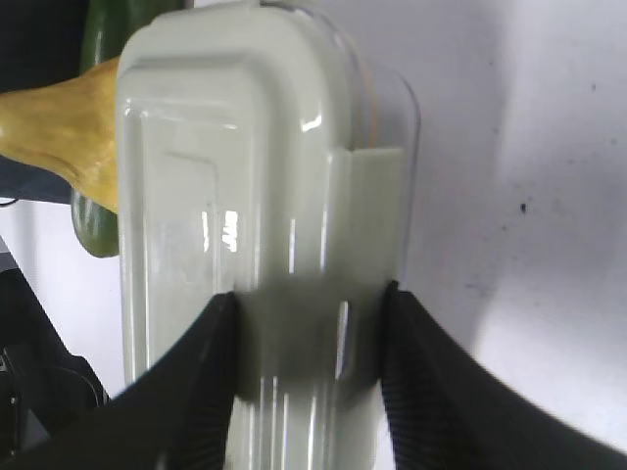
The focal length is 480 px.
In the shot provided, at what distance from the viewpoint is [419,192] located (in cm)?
15.0

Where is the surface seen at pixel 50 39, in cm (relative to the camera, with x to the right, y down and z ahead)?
(-12.7, -8.5, 23.3)

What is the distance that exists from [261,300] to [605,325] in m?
0.082

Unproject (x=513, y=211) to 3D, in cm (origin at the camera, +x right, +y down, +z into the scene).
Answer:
(5.3, -0.1, 12.9)

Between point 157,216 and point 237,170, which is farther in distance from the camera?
point 157,216

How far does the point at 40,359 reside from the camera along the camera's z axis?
54.0 cm

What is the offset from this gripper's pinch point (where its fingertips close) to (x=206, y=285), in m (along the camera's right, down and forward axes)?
(-0.027, -0.008, 0.000)

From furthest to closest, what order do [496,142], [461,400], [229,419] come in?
[496,142], [229,419], [461,400]

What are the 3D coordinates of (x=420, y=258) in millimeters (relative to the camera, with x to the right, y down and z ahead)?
(33, 13, 153)

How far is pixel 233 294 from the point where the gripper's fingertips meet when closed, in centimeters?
2.2

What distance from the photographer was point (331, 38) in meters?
0.096

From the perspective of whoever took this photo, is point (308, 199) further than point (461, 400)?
Yes

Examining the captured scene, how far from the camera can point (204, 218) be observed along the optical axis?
11.8 centimetres

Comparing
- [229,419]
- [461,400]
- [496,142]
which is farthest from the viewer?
[496,142]

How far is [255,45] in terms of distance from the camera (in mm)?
101

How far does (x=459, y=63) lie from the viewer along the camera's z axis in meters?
0.135

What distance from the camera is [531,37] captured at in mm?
120

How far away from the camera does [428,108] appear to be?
144mm

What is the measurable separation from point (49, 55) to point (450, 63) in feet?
0.647

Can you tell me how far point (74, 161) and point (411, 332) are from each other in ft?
0.455

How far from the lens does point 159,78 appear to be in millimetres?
122

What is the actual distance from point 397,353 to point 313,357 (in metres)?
0.017

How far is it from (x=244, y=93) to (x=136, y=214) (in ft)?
0.204

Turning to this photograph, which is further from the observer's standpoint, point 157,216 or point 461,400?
point 157,216

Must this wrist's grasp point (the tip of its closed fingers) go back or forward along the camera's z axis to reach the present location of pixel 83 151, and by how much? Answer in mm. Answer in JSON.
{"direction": "forward", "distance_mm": 51}

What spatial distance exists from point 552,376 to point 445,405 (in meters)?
0.071

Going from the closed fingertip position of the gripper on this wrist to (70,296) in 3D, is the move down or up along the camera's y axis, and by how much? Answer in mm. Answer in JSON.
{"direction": "down", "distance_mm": 47}
